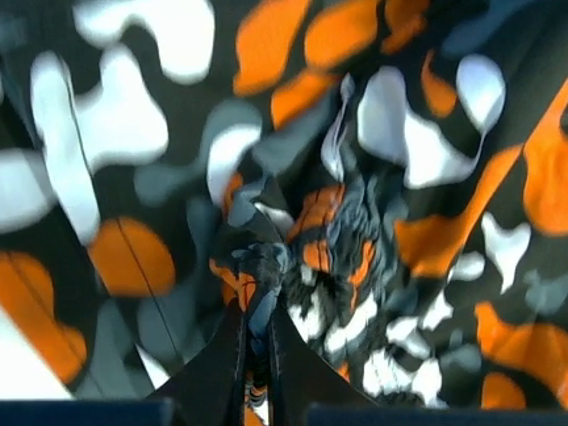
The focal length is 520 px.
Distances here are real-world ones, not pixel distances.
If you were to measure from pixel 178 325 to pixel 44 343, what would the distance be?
4.0 centimetres

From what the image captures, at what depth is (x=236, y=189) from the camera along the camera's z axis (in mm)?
150

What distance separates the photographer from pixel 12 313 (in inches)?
5.67

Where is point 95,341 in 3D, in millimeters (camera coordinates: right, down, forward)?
(-58, 40, 155)

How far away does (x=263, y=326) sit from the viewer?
0.396 ft

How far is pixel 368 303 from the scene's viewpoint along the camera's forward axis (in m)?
0.16

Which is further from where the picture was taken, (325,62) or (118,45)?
(325,62)

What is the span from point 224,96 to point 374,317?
0.08 meters

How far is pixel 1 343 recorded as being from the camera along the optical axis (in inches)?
5.77

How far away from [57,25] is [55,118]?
2.2cm

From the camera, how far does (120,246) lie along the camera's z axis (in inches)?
5.78

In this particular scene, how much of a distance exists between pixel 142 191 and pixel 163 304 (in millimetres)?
36

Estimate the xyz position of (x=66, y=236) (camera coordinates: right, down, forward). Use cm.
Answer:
(-6.1, 0.6, 14.2)

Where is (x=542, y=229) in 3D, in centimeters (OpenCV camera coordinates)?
(8.0, 0.5, 16.1)

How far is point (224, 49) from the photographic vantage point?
0.14 metres

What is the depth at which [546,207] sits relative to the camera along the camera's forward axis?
15.8 centimetres

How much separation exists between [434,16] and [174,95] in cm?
7.7

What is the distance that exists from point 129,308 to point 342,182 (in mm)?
74

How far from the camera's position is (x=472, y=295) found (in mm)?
174
